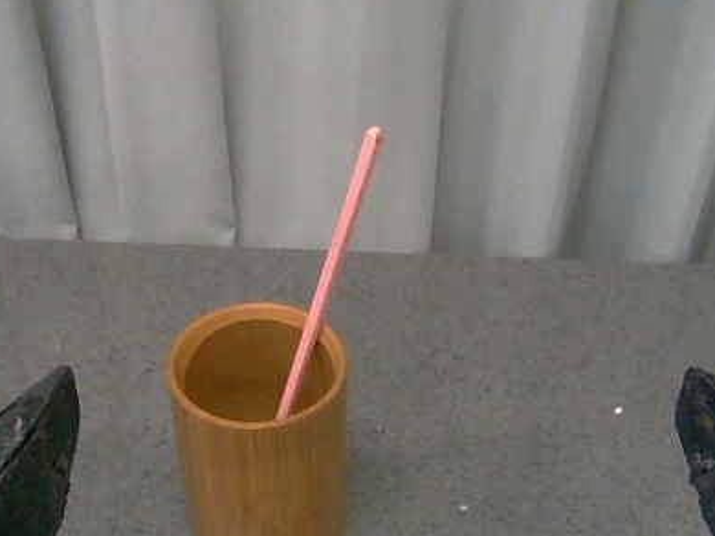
camera range to point [580, 120]: 23 inches
farther from lens, point [76, 166] or point [8, 39]: point [76, 166]
point [550, 81] distance from lens: 22 inches
point [655, 314] camera depth: 23 inches
direct distance point [76, 166]–point [88, 364]: 8 inches
depth of point [710, 180]: 25 inches
